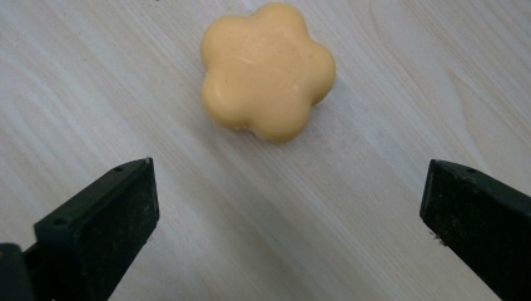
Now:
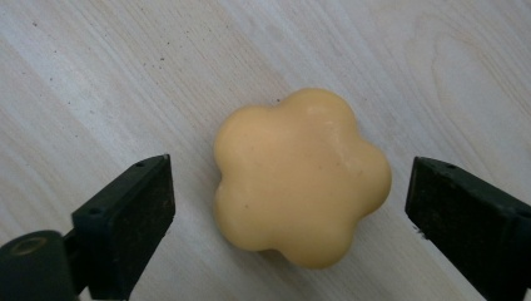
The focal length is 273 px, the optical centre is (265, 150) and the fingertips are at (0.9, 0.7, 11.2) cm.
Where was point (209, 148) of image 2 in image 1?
[196, 68]
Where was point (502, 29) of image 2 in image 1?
out of view
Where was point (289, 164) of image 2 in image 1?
[257, 49]
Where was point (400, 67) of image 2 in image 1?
[344, 7]
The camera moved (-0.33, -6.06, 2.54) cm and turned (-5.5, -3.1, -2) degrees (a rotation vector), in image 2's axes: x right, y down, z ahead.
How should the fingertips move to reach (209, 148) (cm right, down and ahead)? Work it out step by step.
In image 1: (196, 68)
Lens distortion: small
With the camera's turn undone = (196, 68) rotated by (5.5, 3.1, 2) degrees = (213, 37)
Disparity in y = 37 - 148 = -111 px
Pixels from centre = 37 - 150 = -113 px
Depth = (focal length × move down - pixels from centre × move ahead) / disparity = (273 × (-6.06) - (-113) × 2.54) / (-111) = (-1654.38 - (-287.02)) / (-111) = -1367.36 / (-111) = 12.3 cm
Right of the camera = (x - centre x) × depth / focal length = (209 - 265) × 12.3 / 273 = -2.5 cm
Down from the camera = (y - centre y) × depth / focal length = (148 - 150) × 12.3 / 273 = -0.1 cm
Offset = (right, down, depth) - fingertips = (-2.5, -0.1, 12.3) - (0.9, 0.7, 11.2) = (-3.4, -0.8, 1.1) cm
Between the fingers? maybe
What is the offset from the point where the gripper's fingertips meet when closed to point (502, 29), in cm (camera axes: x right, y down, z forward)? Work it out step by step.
In image 1: out of view, so can't triangulate
Estimated depth ≈ 12.8 cm
Right of the camera = (x - centre x) × depth / focal length = (502 - 265) × 12.8 / 273 = 11.1 cm
Down from the camera = (y - centre y) × depth / focal length = (29 - 150) × 12.8 / 273 = -5.7 cm
Offset = (right, down, depth) - fingertips = (11.1, -5.7, 12.8) - (0.9, 0.7, 11.2) = (10.2, -6.4, 1.6) cm
Between the fingers? no
